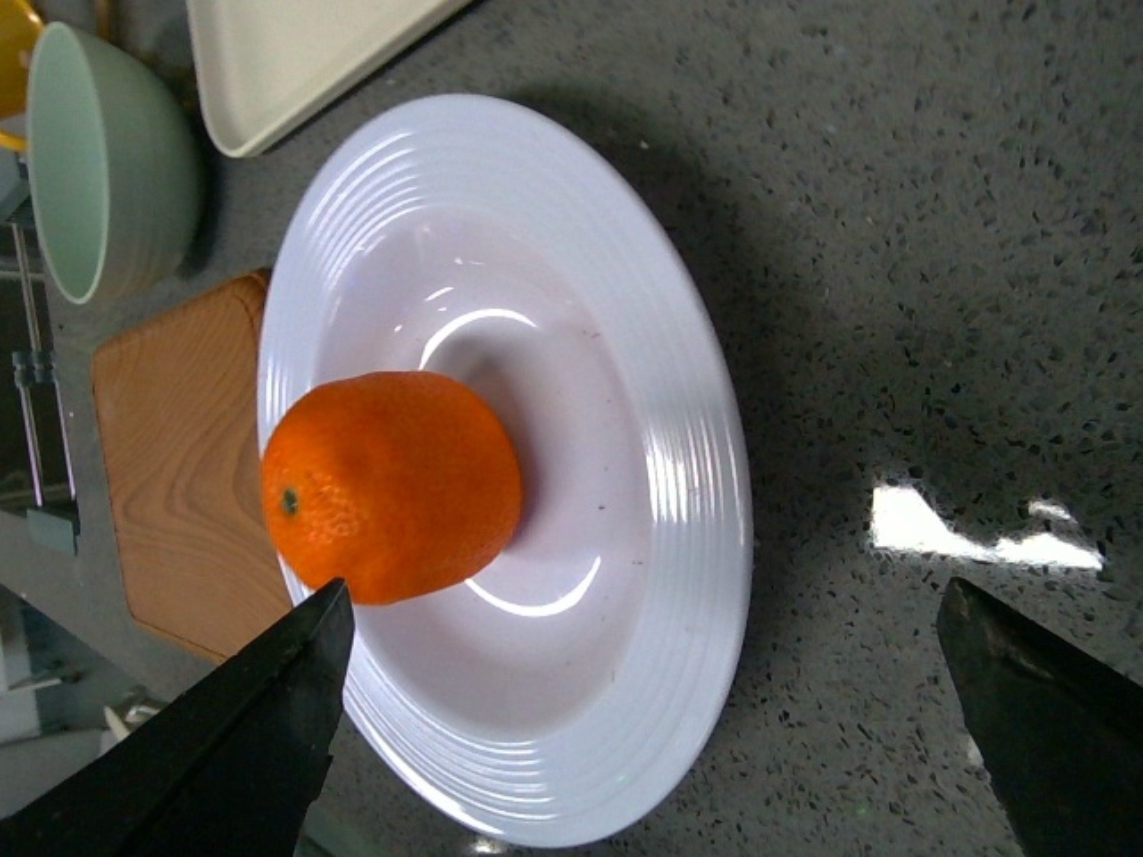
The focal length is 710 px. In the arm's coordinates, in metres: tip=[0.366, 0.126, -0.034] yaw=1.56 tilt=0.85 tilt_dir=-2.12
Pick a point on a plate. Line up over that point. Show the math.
Plate: at (545, 695)
Where the gripper would land: (869, 506)
Error right in the image ≈ -0.084 m
Error up in the image ≈ -0.070 m
Image right, in the arm's axes = (cos(yaw), sin(yaw)) = (cos(1.56), sin(1.56)) = (0.011, 1.000)
Image up, in the arm's axes = (-sin(yaw), cos(yaw)) = (-1.000, 0.011)
Move = error right × image right + error up × image up = -0.084 × (0.011, 1.000) + (-0.070) × (-1.000, 0.011) = (0.069, -0.085) m
New position = tip + move = (0.366, 0.126) + (0.069, -0.085) = (0.435, 0.041) m
Length of the move = √(0.069² + (-0.085)²) = 0.109 m
Lined up already (within 0.02 m)? 0.109 ≥ 0.02, so no
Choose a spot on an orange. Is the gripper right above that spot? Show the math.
Orange: at (390, 472)
Where the gripper would land: (869, 506)
Error right in the image ≈ -0.102 m
Error up in the image ≈ 0.001 m
Image right, in the arm's axes = (cos(yaw), sin(yaw)) = (cos(1.56), sin(1.56)) = (0.011, 1.000)
Image up, in the arm's axes = (-sin(yaw), cos(yaw)) = (-1.000, 0.011)
Move = error right × image right + error up × image up = -0.102 × (0.011, 1.000) + 0.001 × (-1.000, 0.011) = (-0.002, -0.102) m
New position = tip + move = (0.366, 0.126) + (-0.002, -0.102) = (0.364, 0.024) m
Length of the move = √((-0.002)² + (-0.102)²) = 0.102 m
Lined up (within 0.02 m)? 0.102 ≥ 0.02, so no
